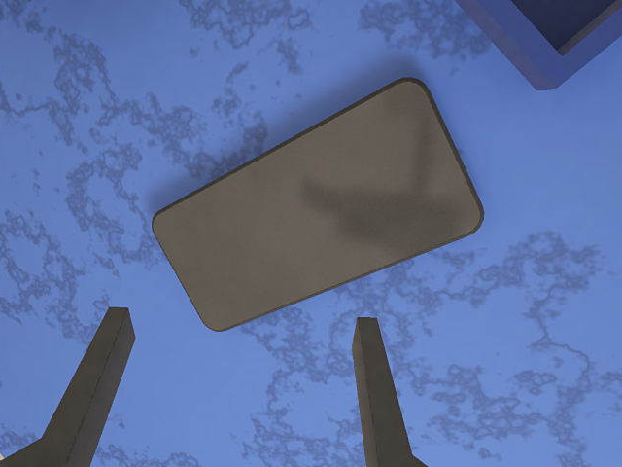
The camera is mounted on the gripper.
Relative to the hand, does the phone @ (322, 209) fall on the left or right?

For the phone @ (322, 209), it's right.

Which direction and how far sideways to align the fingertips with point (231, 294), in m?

I'd say 0.018 m left.

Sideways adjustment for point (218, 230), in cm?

I'd say 2.4 cm left.

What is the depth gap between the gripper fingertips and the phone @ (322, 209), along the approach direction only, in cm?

9.7 cm ahead.

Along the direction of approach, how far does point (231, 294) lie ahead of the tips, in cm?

9.0 cm forward.

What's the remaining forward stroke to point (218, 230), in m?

Point (218, 230) is 0.105 m ahead.

